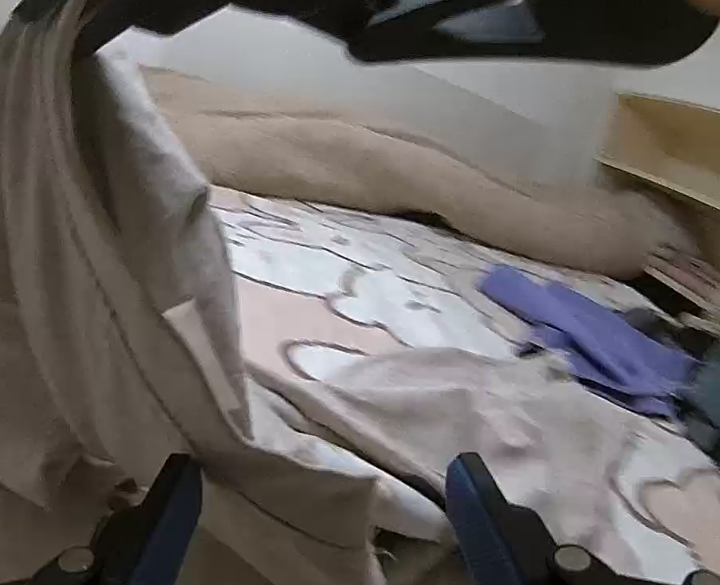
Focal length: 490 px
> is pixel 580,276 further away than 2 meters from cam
No
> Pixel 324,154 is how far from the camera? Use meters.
Around 1.020 meters
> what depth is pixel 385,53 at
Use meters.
Around 0.102 meters
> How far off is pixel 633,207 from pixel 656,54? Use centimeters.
Around 157.6 centimeters
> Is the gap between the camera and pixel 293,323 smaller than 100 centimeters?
Yes
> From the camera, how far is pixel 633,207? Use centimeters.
Around 140.4 centimeters
